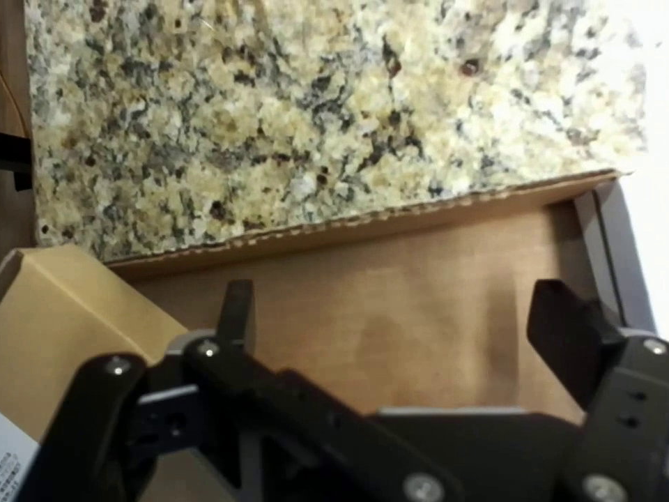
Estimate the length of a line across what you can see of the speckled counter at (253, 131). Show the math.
True size ≈ 25.3 cm
Edges: (32, 131), (644, 131)
Size in pixels = 644 − 32 = 612 px
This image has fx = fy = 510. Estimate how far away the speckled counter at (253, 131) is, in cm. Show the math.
Depth = focal length × true size ÷ size in pixels = 510 × 25.3 ÷ 612 = 21.1 cm
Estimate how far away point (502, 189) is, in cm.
18.5
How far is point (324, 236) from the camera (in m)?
0.189
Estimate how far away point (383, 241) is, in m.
0.195
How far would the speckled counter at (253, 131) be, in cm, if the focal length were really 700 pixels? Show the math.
Depth = focal length × true size ÷ size in pixels = 700 × 25.3 ÷ 612 = 28.9 cm
